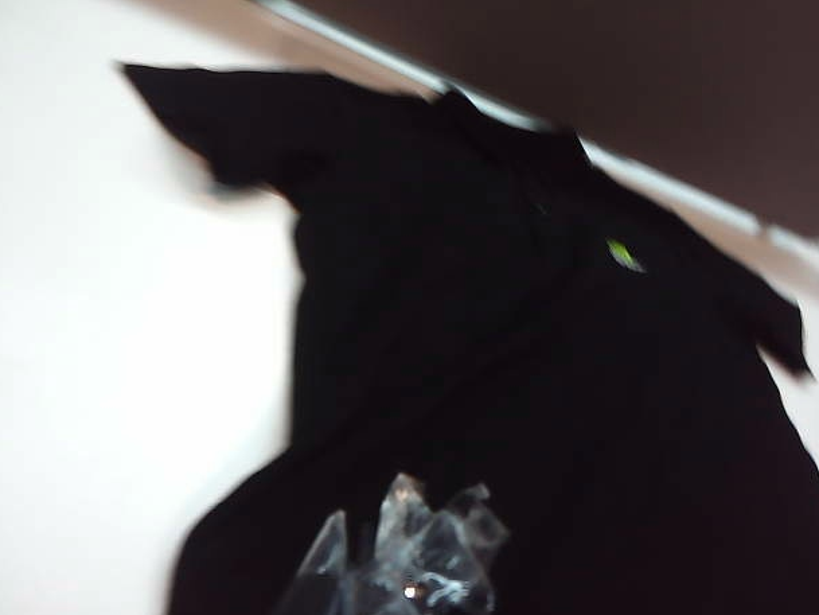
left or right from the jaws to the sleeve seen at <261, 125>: Left.
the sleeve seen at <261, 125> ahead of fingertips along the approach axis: 39.6 cm.
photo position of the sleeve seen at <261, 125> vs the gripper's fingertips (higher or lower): Higher.
